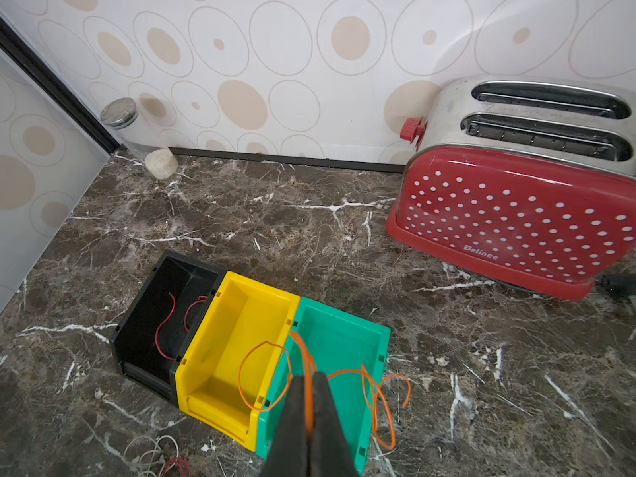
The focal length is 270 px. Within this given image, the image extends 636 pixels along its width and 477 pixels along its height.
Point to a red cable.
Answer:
[158,332]

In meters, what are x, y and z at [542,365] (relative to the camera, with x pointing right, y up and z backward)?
(0.295, -0.157, -0.364)

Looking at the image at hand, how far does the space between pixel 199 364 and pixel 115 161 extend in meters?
0.575

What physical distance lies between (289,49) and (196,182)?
0.325 meters

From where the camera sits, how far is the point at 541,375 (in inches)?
14.15

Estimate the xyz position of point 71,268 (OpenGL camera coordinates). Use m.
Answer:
(-0.503, -0.057, -0.524)

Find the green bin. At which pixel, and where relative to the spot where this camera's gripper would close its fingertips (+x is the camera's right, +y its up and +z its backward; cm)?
[345, 320], offset (3.7, -4.7, -24.7)

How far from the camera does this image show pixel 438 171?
1.052 feet

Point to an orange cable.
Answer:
(301,351)

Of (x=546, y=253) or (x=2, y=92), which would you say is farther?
(x=2, y=92)

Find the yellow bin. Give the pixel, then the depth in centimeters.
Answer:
[254,285], 37.7 centimeters

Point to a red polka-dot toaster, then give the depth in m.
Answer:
(527, 214), 0.304 m

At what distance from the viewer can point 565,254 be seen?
0.324 metres

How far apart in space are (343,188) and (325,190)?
0.035m

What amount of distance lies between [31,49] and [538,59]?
90.8 cm

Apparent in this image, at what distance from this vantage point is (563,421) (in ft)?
1.105

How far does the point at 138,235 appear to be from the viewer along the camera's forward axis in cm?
54.1

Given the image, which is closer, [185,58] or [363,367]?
[363,367]

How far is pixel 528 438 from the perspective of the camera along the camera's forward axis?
0.333 meters

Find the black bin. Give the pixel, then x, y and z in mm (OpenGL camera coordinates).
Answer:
[175, 264], at (-239, -41, -437)

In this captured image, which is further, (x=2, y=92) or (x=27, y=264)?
(x=27, y=264)

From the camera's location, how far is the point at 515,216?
31.3 centimetres

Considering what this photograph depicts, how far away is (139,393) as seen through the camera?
15.83 inches
